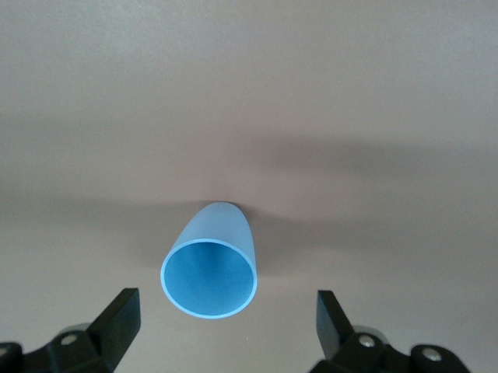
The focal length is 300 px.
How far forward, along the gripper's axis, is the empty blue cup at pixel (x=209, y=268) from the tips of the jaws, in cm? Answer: Around 14.2 cm.
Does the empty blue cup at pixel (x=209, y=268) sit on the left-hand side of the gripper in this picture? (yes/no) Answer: Yes.
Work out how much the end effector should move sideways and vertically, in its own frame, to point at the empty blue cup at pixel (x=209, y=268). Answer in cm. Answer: 3.0 cm to the left; 4.0 cm down.
